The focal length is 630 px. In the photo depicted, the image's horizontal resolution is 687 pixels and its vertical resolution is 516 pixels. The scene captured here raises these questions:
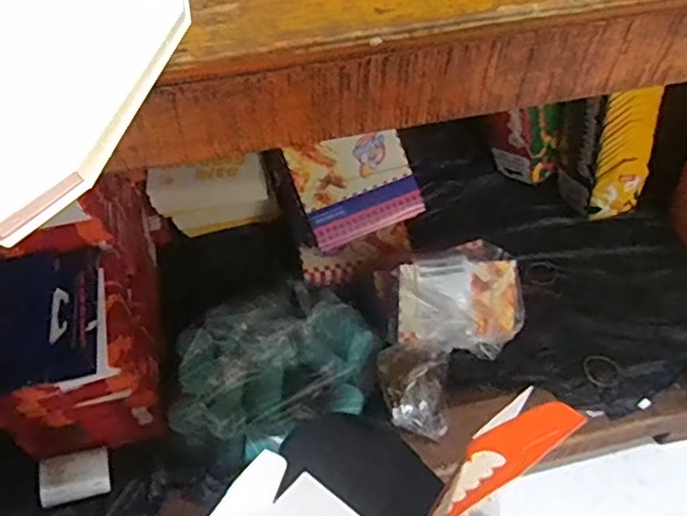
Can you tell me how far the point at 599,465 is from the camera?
40.21 inches

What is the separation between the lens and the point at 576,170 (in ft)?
3.555

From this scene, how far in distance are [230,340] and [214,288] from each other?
0.738ft

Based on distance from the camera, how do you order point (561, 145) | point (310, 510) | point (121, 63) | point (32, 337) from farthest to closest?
point (561, 145)
point (32, 337)
point (310, 510)
point (121, 63)

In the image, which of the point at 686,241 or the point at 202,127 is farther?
the point at 686,241

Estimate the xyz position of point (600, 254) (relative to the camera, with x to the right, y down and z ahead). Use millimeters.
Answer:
(427, -11, 1083)

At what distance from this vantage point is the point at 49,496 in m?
0.803

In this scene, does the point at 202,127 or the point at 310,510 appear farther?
the point at 310,510

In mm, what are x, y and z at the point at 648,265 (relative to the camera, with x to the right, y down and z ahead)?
(497, 6, 1069)

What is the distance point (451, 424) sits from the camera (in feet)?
2.951

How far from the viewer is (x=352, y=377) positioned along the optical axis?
904mm

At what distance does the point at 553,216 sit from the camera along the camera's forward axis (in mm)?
1130

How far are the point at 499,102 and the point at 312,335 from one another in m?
0.607

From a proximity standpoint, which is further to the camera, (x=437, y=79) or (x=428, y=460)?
(x=428, y=460)

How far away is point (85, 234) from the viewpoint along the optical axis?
0.783 meters

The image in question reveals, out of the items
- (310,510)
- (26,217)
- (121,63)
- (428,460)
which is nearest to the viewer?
(26,217)

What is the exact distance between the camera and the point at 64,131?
0.240 metres

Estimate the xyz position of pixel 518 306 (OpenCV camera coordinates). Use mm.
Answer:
(248, 65, 930)

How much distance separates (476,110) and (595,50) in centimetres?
6.8

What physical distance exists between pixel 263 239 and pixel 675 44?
31.89 inches

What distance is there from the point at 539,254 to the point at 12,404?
0.818 meters

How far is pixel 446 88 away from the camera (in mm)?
324

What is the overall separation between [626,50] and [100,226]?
2.145 ft
